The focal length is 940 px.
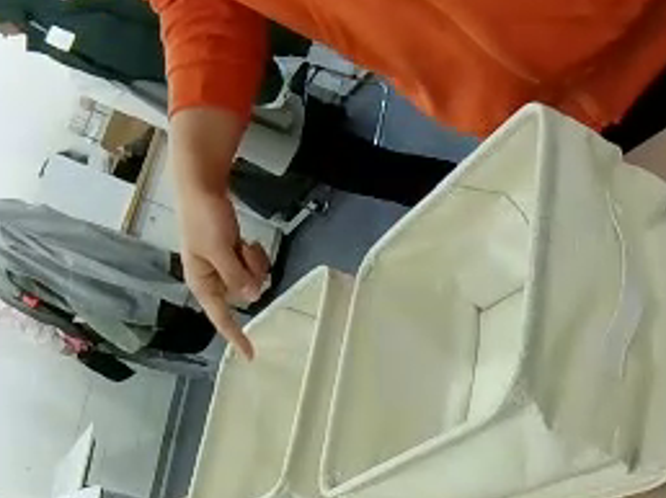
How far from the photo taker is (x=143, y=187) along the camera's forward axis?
4.246 meters

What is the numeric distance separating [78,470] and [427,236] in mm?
3223

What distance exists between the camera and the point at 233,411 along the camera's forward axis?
1016mm

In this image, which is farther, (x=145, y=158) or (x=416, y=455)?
(x=145, y=158)

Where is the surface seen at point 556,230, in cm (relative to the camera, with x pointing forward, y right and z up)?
(52.2, 12.6, 1.1)

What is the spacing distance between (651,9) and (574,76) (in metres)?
0.085

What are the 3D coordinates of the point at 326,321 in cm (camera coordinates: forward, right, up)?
(78.4, -0.6, -6.0)

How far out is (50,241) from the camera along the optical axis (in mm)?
2737

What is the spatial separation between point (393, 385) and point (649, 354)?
0.262 meters

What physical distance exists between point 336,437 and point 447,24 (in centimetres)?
33.3

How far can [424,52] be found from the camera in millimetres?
749

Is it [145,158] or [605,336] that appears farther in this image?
[145,158]

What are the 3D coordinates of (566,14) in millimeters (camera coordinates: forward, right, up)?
(675, 169, 179)

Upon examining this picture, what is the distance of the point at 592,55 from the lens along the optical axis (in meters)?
0.705

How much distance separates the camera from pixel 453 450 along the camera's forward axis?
54.3 centimetres

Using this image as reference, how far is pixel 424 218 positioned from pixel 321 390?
0.541 feet

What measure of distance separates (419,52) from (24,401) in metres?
4.626

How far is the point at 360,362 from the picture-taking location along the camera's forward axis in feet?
2.483

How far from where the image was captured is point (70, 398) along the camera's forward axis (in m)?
5.013

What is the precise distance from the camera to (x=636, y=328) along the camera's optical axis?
53.3 centimetres
